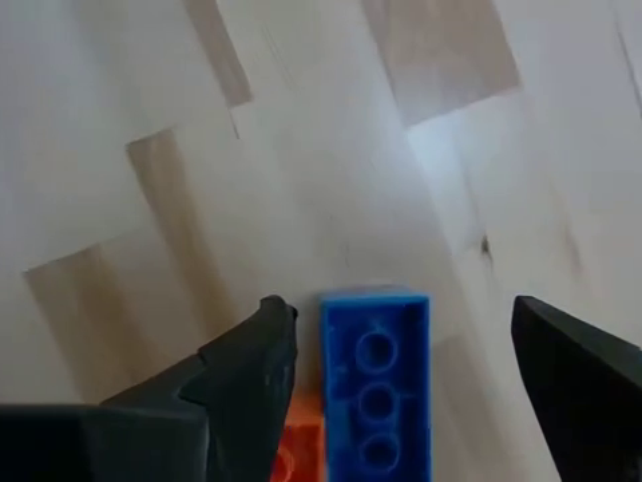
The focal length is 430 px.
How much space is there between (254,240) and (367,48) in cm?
7.3

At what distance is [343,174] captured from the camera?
14.4 cm

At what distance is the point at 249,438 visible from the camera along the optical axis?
76mm

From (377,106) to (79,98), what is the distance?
3.62 inches

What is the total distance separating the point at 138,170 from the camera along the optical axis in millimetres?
140

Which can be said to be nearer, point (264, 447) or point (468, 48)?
point (264, 447)

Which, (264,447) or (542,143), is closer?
(264,447)

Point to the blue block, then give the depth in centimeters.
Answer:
(376, 382), 12.6 centimeters

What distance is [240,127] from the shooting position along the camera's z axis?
141 mm

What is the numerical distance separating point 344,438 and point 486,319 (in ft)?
0.21

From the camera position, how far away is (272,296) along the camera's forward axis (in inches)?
5.71

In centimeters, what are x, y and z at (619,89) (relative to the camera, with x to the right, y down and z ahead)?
(11.0, -5.6, 14.9)

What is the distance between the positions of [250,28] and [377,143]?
0.177ft

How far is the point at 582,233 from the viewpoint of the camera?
151 millimetres

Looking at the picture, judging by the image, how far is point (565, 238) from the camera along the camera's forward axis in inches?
5.95

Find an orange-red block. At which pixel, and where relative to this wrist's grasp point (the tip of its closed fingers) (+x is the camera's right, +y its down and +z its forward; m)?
[296, 449], offset (-0.028, 0.041, 0.019)

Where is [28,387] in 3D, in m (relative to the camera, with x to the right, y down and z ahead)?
(-0.090, 0.045, 0.141)

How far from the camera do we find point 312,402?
136 millimetres
